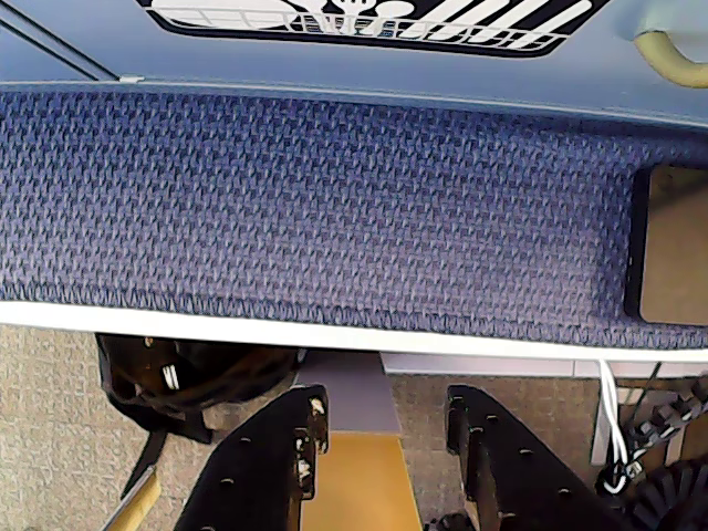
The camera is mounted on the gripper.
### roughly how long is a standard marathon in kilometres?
about 42 km

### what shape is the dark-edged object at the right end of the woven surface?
a rectangle with rounded corners

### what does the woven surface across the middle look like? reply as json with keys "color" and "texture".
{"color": "blue", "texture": "woven"}

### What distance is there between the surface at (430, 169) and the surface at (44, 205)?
approx. 14.7 cm

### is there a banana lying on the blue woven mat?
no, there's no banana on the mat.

